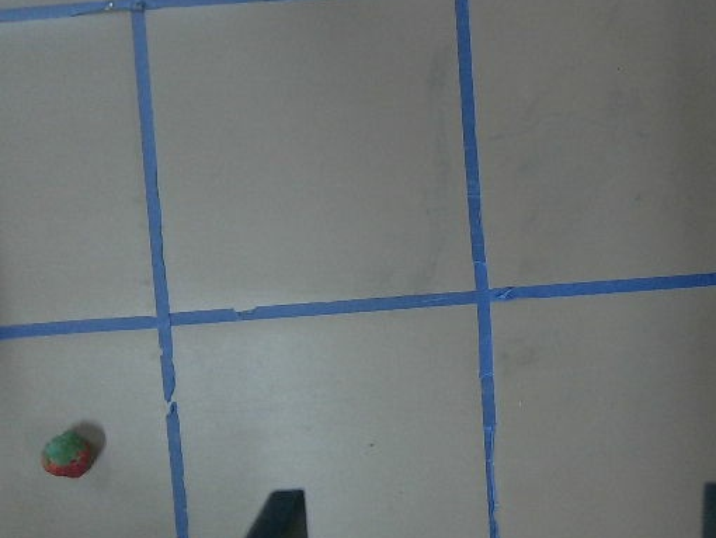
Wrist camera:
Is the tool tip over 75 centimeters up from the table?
No
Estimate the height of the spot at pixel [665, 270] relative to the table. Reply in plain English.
Its height is 0.0 centimeters.
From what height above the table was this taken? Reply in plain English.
It's 49.6 centimeters up.
